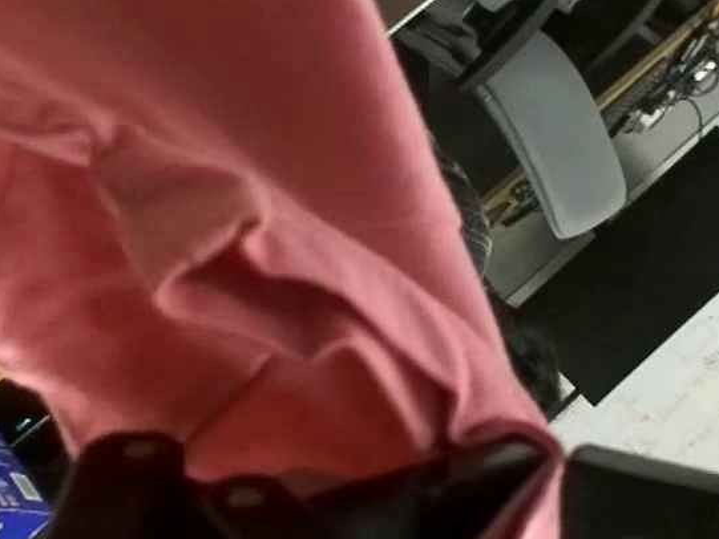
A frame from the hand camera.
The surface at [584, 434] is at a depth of 3.03 metres.
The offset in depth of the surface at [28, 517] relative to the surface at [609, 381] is -1.79 metres.
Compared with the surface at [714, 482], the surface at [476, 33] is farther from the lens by 1.84 metres.
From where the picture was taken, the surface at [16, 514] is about 1.04 metres away.
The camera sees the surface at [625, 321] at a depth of 2.88 metres.
